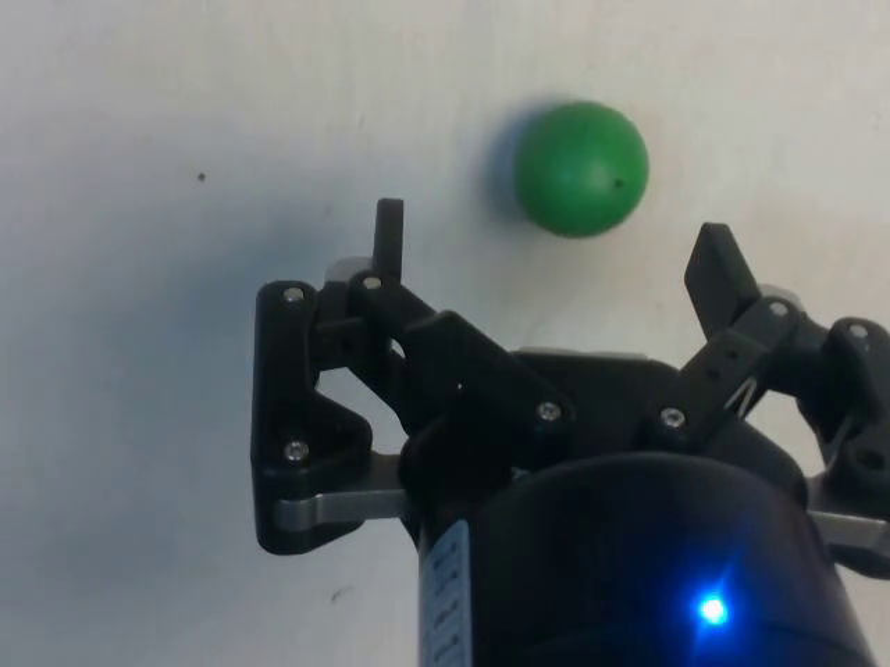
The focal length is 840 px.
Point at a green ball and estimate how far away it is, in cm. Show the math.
Position in the image: (583, 170)
Edges: (580, 102), (580, 236)
Apparent size = 236 - 102 = 134 px
Real size ≈ 4.1 cm
Distance from the camera = focal length × real size / apparent size = 840 × 4.1 / 134 = 25.7 cm
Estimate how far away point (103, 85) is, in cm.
26.1
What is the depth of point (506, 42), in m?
0.266
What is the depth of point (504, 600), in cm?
10.8
